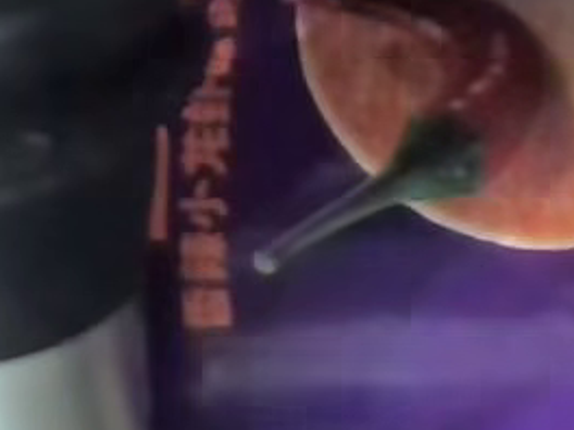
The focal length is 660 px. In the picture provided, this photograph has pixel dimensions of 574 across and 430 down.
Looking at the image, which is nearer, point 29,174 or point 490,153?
point 29,174

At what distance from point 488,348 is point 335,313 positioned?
1.8cm

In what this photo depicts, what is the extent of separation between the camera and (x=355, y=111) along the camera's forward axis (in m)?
0.079

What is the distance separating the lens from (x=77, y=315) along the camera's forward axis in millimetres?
65

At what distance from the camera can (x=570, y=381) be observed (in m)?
0.081

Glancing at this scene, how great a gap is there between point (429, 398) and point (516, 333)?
1.3cm

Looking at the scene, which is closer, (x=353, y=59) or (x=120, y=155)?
(x=120, y=155)

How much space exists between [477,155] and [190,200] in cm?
3.5

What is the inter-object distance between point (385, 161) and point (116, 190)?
3.3 cm

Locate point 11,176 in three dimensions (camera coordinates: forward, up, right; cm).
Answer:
(5.3, 0.3, -2.3)

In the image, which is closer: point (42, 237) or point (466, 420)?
point (42, 237)

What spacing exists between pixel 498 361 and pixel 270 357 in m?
0.027

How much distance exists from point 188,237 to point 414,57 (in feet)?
0.115

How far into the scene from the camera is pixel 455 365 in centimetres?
8.1

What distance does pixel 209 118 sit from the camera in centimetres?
7.9

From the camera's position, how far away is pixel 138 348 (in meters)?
0.074

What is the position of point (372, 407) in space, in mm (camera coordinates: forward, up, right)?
(83, -24, 11)

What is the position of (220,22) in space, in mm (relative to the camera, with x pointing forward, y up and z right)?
(82, 24, -8)

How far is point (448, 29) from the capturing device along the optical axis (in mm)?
80

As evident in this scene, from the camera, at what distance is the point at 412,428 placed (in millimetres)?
83

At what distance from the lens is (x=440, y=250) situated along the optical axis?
7.9 cm
